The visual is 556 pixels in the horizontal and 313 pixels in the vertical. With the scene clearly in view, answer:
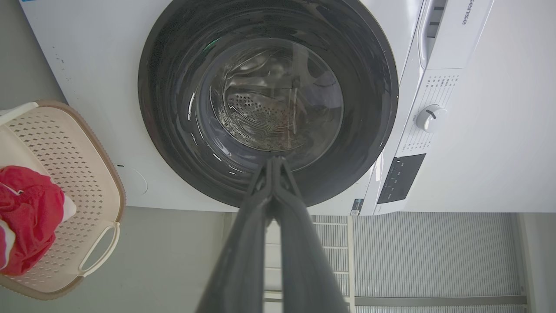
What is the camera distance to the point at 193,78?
0.43 metres

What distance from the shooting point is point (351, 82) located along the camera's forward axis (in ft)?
1.30

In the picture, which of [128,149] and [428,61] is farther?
[128,149]

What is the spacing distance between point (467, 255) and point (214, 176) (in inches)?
88.94

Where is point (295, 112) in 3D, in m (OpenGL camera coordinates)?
(0.046, 0.087, -0.497)

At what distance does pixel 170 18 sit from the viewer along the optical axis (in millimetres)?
341

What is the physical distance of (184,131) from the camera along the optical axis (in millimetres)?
466

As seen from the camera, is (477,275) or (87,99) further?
(477,275)

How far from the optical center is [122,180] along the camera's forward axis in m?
0.59

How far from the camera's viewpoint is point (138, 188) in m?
0.61

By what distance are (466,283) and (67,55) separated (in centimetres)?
267.5

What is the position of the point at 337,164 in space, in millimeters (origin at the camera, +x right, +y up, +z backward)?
(140, -32, -487)

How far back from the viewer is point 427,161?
1.755 feet

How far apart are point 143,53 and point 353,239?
2.01 metres

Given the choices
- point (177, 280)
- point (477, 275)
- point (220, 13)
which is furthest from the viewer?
point (477, 275)

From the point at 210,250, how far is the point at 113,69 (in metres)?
1.34

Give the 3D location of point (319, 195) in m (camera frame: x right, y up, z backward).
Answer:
(0.107, -0.112, -0.525)

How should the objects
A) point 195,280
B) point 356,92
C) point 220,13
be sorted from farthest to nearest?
point 195,280 > point 356,92 > point 220,13

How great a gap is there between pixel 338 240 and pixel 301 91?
1767 mm

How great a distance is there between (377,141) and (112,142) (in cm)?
61.8

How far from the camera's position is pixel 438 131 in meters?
0.48

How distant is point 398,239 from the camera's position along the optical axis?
71.52 inches

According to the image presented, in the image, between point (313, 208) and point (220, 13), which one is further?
point (313, 208)
